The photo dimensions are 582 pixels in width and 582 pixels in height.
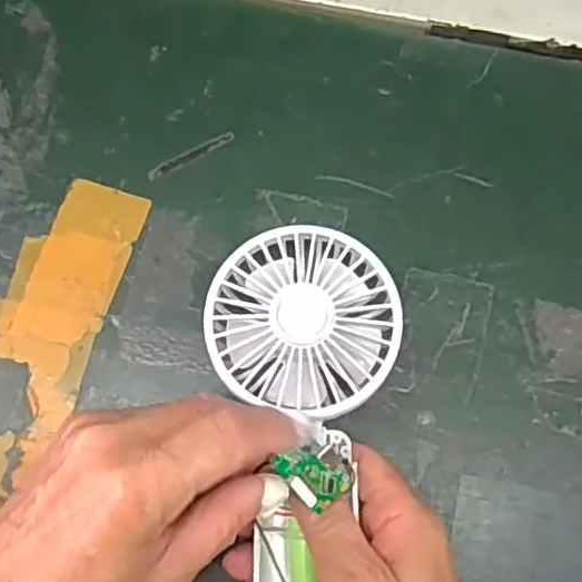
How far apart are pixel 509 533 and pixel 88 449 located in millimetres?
209

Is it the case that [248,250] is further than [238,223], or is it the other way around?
[238,223]

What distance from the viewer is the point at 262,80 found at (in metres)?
0.381

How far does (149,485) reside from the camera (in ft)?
0.759

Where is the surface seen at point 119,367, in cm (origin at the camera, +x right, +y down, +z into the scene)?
(-8.7, 3.7, 35.2)

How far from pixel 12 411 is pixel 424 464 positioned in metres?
0.203

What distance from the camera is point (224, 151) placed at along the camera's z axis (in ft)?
1.231

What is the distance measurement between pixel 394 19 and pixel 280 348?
206mm

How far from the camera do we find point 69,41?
38.2 cm

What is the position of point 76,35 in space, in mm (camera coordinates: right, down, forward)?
(-124, -148, 382)

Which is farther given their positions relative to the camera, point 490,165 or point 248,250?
point 490,165

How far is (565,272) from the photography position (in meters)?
0.368

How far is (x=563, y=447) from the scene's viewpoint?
1.155 feet

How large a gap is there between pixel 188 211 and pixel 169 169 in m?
0.026

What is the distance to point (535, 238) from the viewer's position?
37.2 centimetres

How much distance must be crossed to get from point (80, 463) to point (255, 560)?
0.106 m

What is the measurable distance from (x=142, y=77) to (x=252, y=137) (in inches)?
2.80

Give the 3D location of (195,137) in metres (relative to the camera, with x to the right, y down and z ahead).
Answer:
(-0.053, -0.086, 0.375)

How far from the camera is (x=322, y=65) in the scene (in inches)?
15.16

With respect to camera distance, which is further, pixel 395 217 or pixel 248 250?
pixel 395 217

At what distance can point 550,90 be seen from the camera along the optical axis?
0.385m
